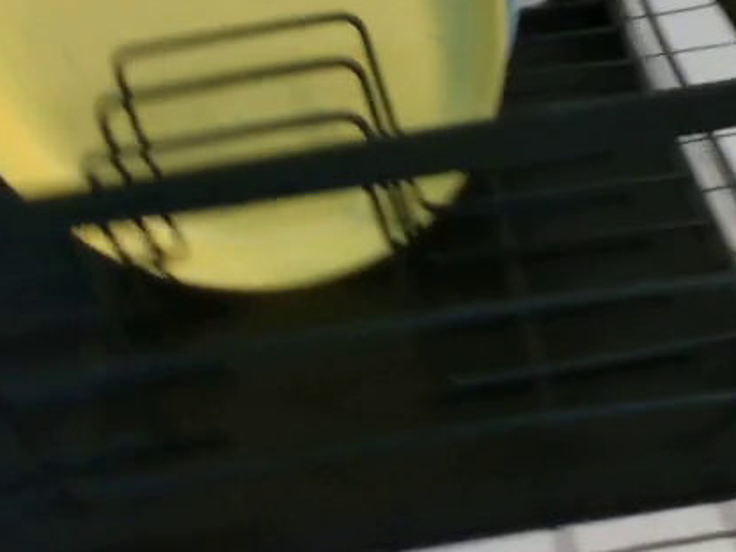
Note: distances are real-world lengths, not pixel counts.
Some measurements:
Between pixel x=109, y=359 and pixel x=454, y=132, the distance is 19.6 cm.
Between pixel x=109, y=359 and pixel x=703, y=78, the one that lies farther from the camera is pixel x=703, y=78.
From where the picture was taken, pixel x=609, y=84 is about 44.4 cm away.
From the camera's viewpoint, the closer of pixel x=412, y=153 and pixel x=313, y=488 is pixel x=412, y=153.
